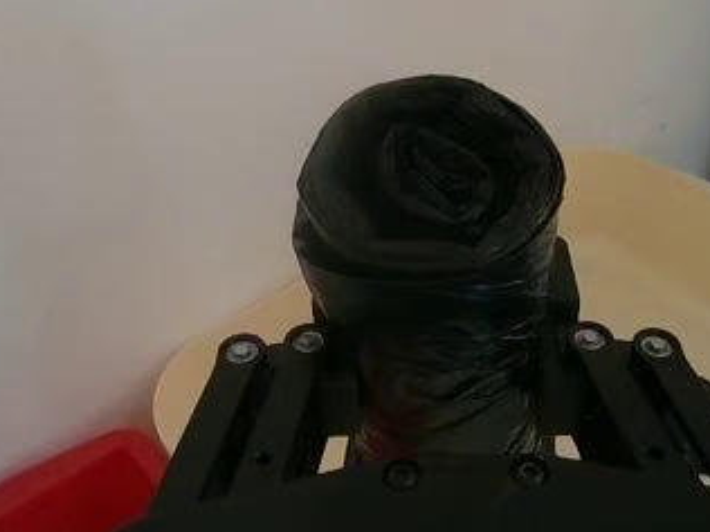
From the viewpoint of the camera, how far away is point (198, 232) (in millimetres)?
407

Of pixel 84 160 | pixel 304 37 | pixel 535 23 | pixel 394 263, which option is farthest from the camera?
pixel 535 23

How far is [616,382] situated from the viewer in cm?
14.7

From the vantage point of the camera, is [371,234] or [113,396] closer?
[371,234]

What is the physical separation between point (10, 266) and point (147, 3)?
0.112 meters

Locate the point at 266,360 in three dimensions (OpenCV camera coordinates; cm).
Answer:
(-1.5, 1.6, 15.7)

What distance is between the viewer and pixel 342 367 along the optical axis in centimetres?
16.1

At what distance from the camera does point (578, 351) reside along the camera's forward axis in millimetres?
154

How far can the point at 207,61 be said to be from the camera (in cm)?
36.1

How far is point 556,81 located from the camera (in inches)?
21.90

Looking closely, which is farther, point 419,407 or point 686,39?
point 686,39

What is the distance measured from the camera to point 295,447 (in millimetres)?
143

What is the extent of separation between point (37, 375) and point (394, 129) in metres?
0.278

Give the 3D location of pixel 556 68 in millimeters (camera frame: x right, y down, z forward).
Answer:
(128, -126, 548)

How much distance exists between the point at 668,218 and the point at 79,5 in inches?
15.66

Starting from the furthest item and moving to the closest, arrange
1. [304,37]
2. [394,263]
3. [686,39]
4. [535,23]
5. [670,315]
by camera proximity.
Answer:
1. [686,39]
2. [670,315]
3. [535,23]
4. [304,37]
5. [394,263]

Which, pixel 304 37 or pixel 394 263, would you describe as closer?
pixel 394 263

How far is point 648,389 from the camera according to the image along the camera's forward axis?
0.146m

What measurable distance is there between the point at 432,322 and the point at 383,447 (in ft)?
0.109

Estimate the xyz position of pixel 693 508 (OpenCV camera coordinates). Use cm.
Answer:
(4.1, 2.9, 10.6)

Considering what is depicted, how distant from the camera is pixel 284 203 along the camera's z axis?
1.437 ft

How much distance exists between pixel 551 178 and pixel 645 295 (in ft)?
1.496

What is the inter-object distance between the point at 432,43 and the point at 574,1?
0.411 feet
